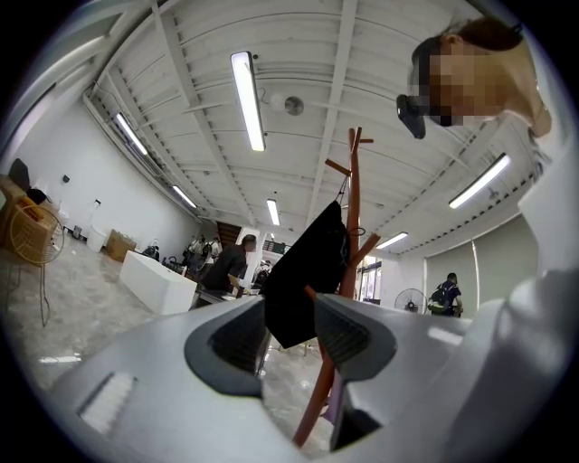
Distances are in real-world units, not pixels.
Euclidean pixel (258, 264)–pixel (317, 115): 418 cm.
more distant of pixel (233, 198) / pixel (363, 157): Pixel (233, 198).
pixel (258, 264) vs pixel (223, 113) farther: Pixel (258, 264).
pixel (317, 115) range from camera: 133 cm.
pixel (331, 114) z distance from camera: 117 cm.
straight-line distance pixel (331, 114) to pixel (233, 198): 323 cm.
